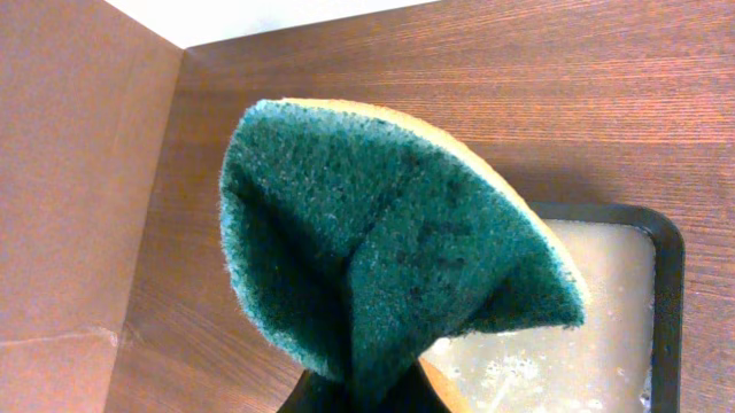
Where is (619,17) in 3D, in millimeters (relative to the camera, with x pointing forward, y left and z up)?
(294, -200, 152)

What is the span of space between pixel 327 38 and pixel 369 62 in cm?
7.3

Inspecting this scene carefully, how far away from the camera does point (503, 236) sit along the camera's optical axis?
0.066 meters

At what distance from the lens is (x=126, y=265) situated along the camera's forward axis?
0.522m

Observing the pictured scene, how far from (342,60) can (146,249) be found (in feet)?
1.249

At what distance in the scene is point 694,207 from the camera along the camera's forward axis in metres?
0.252

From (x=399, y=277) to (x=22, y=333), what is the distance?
1.837 feet

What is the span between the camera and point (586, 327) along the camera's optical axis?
0.263 meters

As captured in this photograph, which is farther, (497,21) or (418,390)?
(497,21)

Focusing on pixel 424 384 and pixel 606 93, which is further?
pixel 606 93

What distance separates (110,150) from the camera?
49.3 cm

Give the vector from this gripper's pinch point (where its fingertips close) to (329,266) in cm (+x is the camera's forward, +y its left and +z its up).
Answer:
(-1.9, 0.7, 2.2)

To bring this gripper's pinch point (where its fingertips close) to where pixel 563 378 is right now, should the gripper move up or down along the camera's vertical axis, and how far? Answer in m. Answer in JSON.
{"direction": "down", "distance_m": 0.088}

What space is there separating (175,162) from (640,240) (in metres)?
0.549

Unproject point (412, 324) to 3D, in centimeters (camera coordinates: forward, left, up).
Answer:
(7.0, -0.8, -2.2)

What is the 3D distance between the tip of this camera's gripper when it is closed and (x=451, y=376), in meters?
0.237

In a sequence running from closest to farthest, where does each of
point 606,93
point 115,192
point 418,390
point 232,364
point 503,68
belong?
1. point 418,390
2. point 606,93
3. point 503,68
4. point 232,364
5. point 115,192

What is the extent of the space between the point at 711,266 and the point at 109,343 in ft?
2.155

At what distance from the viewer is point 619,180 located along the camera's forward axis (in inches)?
10.80

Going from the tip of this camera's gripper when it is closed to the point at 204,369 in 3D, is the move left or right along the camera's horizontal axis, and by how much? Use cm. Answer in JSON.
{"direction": "left", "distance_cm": 19.0}

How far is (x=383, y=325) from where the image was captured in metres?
0.070

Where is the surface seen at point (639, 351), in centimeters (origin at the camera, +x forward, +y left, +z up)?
(24.7, -18.2, -9.6)

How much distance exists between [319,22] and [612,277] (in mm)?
403

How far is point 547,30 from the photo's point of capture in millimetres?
319

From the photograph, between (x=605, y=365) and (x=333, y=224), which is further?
(x=605, y=365)

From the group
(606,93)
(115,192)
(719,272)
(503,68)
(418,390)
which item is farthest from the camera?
(115,192)

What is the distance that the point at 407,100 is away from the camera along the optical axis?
0.372 meters
